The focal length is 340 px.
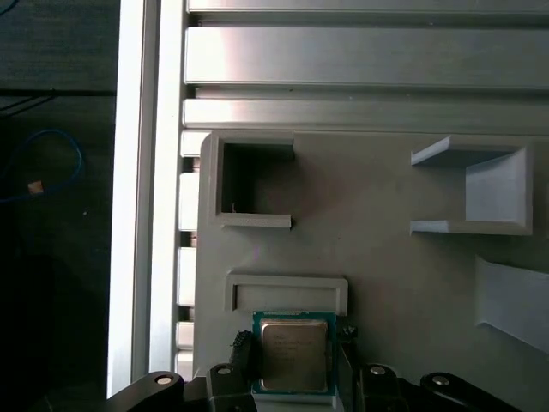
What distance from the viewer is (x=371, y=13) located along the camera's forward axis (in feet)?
0.596

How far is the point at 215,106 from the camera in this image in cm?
18.5

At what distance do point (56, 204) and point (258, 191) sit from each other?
1.125 meters

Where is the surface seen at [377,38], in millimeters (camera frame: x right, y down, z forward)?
(56, -93, 181)

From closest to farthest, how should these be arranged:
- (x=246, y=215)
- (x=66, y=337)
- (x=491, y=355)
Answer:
1. (x=246, y=215)
2. (x=491, y=355)
3. (x=66, y=337)

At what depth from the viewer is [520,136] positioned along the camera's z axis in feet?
0.582

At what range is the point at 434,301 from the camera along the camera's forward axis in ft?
0.557

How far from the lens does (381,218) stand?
17.2 centimetres

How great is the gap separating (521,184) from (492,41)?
9.4cm

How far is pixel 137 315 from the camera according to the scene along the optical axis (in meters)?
0.184

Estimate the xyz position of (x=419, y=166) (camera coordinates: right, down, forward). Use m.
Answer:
(0.074, -0.022, 0.171)

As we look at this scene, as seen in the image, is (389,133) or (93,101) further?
(93,101)

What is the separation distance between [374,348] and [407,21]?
0.174 m

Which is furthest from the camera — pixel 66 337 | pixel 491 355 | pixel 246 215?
pixel 66 337

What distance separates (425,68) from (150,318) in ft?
0.656

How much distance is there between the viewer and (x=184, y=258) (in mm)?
183

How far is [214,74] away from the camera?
0.184 meters

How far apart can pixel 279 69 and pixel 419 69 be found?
0.246ft

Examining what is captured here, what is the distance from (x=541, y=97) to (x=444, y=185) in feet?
0.245

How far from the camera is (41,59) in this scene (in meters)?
1.094

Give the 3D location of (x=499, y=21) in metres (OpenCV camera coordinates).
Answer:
(0.121, -0.101, 0.180)

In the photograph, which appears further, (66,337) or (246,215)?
(66,337)

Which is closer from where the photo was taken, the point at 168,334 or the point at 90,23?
the point at 168,334
